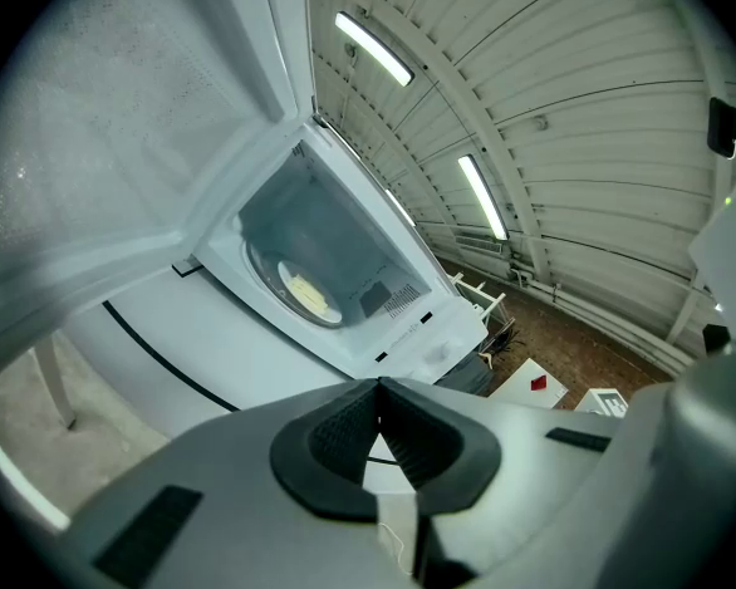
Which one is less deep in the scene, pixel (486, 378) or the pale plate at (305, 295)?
The pale plate at (305, 295) is closest.
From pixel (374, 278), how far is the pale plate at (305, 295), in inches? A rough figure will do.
Estimated: 8 in.
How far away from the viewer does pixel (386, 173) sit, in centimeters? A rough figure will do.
Approximately 368 cm.
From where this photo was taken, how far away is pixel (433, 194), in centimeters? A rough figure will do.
320 cm.
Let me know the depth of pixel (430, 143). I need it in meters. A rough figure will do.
Pixel (430, 143) sits about 2.27 m away.
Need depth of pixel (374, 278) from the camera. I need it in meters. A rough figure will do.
Close to 0.47 m.
